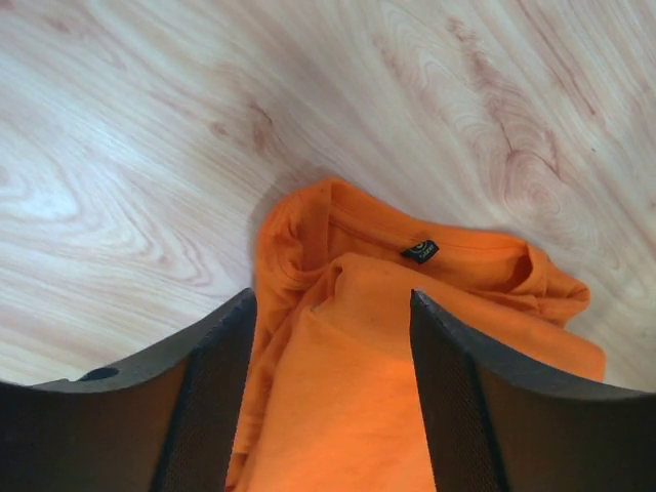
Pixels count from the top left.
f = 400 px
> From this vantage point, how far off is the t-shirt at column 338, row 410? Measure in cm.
24.4
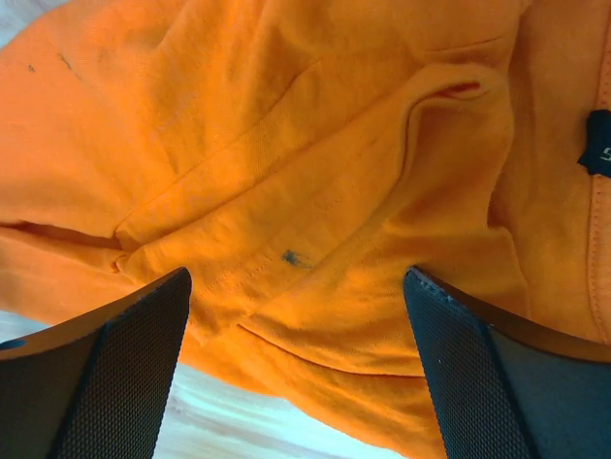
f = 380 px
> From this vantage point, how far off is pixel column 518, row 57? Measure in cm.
10.4
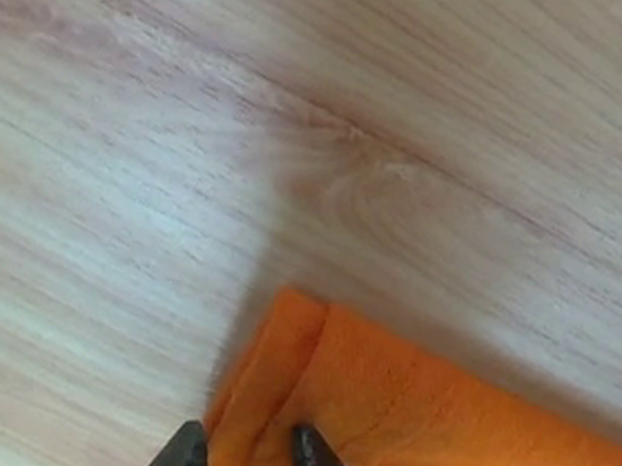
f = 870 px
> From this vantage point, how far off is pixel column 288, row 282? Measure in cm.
14.0
